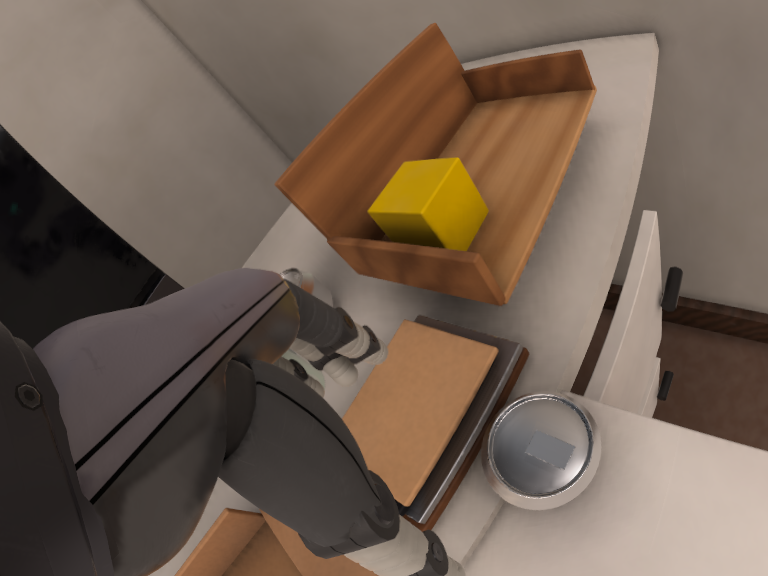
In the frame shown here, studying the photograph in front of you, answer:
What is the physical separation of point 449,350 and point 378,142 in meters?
0.209

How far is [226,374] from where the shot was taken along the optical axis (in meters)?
0.072

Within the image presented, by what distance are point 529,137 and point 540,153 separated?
34mm

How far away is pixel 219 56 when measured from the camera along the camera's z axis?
1077mm

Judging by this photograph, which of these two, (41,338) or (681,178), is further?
(681,178)

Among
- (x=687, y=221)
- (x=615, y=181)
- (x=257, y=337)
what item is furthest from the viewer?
(x=687, y=221)

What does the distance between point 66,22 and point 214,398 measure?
156.9cm

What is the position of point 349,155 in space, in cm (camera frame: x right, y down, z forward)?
(-3.1, -11.9, 33.9)

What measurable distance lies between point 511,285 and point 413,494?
0.502 feet

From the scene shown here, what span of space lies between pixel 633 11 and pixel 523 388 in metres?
0.583

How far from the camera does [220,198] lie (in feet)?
4.385

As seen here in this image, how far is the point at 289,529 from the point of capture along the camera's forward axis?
0.262 m

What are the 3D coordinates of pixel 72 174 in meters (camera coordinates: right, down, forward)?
(-1.017, -0.371, 0.957)

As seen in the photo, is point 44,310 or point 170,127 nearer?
point 44,310

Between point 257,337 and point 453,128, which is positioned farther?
point 453,128

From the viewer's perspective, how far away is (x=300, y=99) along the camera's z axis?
3.588ft

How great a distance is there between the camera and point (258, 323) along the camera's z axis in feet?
0.303

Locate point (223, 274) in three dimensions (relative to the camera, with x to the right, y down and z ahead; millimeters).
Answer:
(-47, -4, 107)

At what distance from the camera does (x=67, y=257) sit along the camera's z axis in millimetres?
360

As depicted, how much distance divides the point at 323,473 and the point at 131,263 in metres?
0.463

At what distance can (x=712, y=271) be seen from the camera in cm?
71.2

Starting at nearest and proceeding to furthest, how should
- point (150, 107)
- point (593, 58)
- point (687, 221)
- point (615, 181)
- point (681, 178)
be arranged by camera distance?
point (615, 181) → point (593, 58) → point (681, 178) → point (687, 221) → point (150, 107)

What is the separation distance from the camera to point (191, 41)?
41.82 inches
